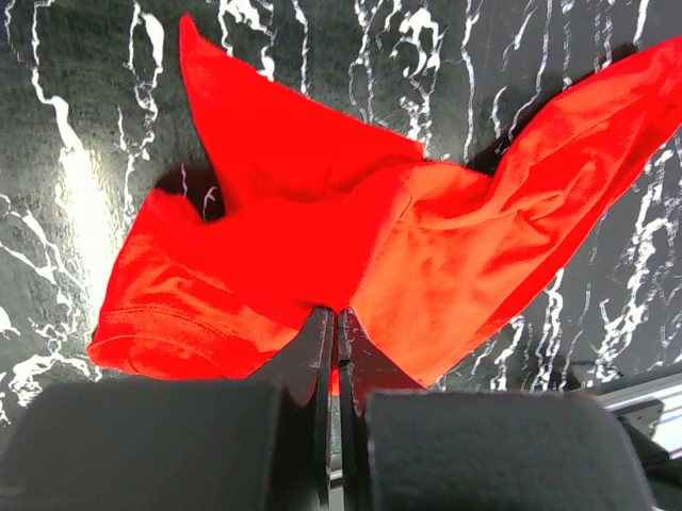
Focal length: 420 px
the spot at (234,39) depth (from camera) = 26.4 cm
distant one of the spot at (586,160), the spot at (562,444) = the spot at (586,160)
distance between the spot at (103,250) and the spot at (562,444) = 30.5 cm
range the spot at (501,196) to the spot at (299,389) = 30.4 cm
the spot at (184,343) depth = 29.5 cm
